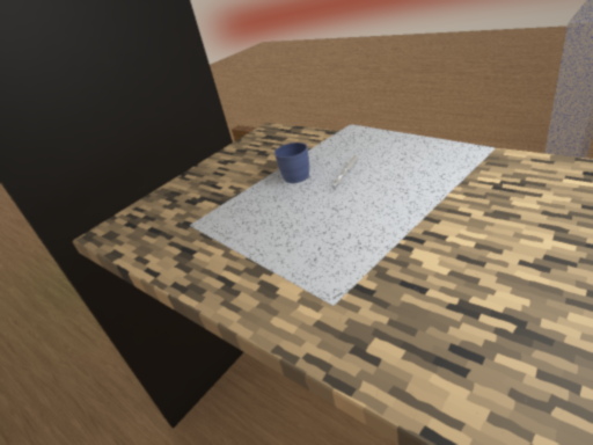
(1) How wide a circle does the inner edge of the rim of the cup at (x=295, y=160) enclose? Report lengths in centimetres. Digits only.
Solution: 5.6
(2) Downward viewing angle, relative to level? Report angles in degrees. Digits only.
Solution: 34
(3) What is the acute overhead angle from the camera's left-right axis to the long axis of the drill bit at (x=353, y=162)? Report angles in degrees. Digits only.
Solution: 63
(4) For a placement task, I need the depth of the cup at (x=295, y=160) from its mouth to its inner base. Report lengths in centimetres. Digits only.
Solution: 5.2
